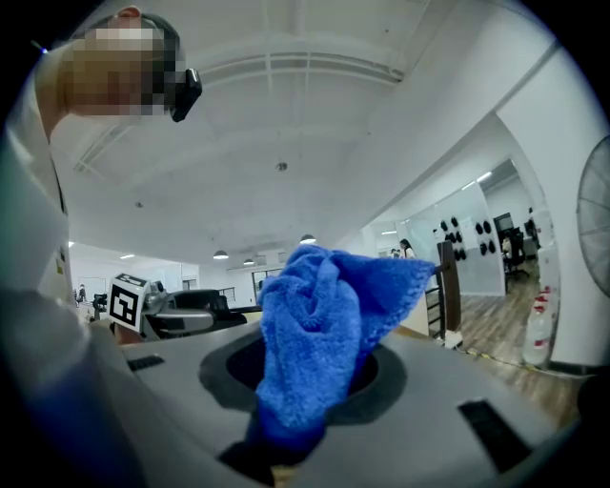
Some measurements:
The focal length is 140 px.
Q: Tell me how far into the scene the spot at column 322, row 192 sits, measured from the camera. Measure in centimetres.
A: 378.5 cm
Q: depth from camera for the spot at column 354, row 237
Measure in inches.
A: 172.6 in
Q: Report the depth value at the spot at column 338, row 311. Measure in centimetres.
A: 7.0 cm
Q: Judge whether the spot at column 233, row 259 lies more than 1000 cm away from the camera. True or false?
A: false
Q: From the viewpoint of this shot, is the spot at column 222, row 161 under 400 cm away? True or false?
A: true
